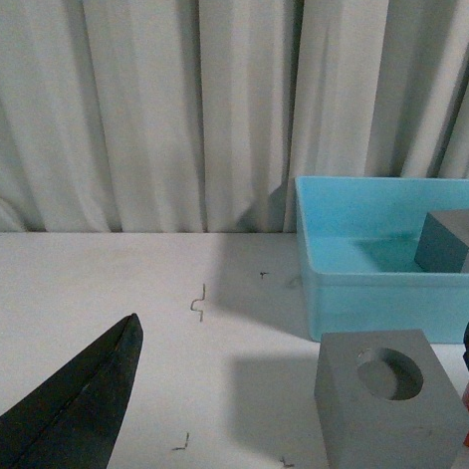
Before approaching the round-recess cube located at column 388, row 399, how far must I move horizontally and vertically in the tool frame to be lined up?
right 9.0 cm / down 18.8 cm

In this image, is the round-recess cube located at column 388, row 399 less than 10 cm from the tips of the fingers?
nope

